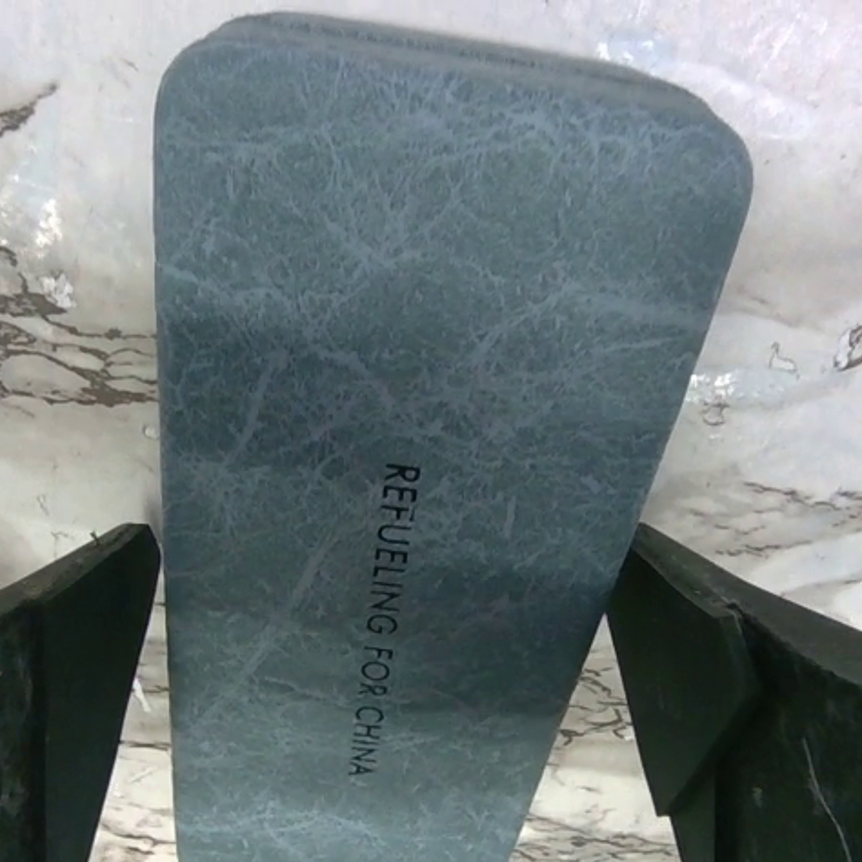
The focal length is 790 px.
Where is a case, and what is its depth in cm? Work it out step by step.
Pixel: (439, 364)
Opposite edges: (162, 442), (664, 442)
Size in pixels = 664 - 162 = 502 px
Real size ≈ 6.4 cm
Depth = focal length * real size / size in pixels = 790 * 6.4 / 502 = 10.1 cm
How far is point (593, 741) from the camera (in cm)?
18.4
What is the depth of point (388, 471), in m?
0.102
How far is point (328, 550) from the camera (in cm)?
11.0
